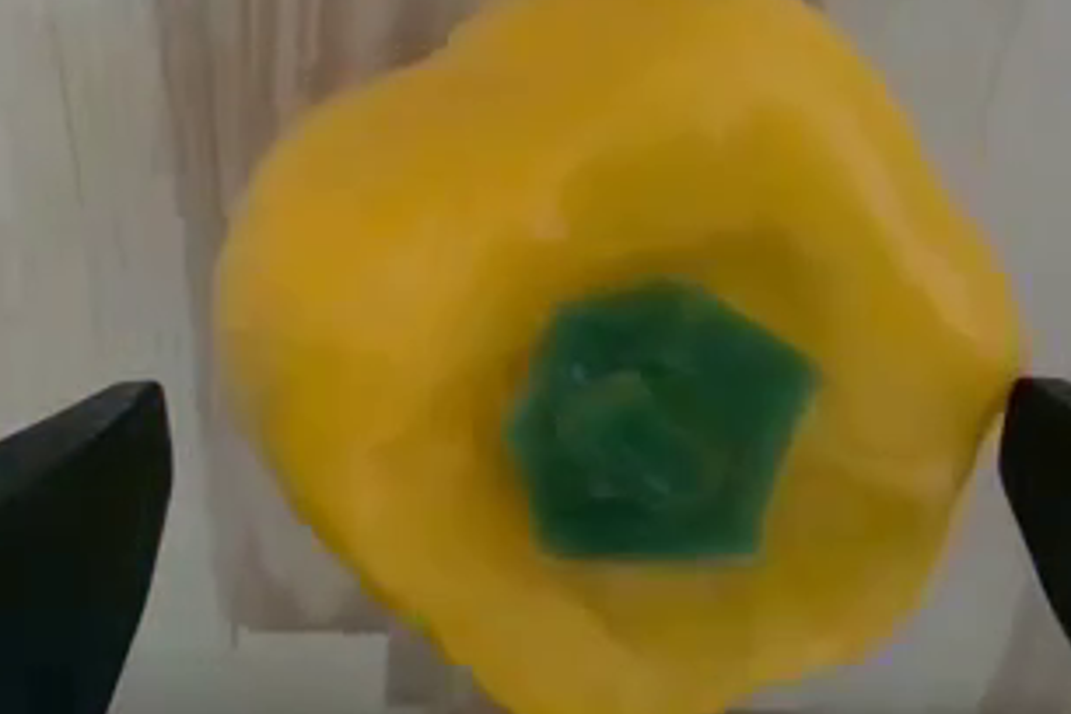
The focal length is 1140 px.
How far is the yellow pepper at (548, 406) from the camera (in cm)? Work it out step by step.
Actual size ≈ 6.9 cm
Endpoints: (330, 543), (929, 168)
Apparent size = sqrt((929 - 330)^2 + (543 - 168)^2) = 707 px
Distance from the camera = focal length * actual size / apparent size = 1140 * 6.9 / 707 = 11.1 cm
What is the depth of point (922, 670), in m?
0.218
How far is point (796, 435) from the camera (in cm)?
11.2
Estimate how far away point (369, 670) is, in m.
0.204
